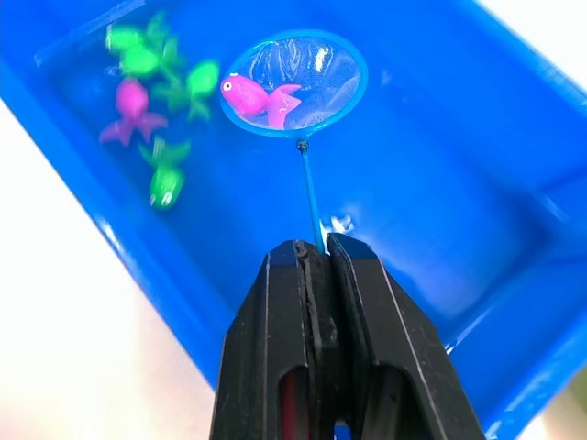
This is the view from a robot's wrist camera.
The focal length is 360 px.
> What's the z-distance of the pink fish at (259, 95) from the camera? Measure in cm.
approx. 18.0 cm
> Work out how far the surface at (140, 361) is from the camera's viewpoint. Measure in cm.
approx. 17.6 cm
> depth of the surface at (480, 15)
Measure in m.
approx. 0.161 m
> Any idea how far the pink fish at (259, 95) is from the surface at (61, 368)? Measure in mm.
approx. 166 mm
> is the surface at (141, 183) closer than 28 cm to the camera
yes
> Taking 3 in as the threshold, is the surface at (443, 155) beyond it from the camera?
yes
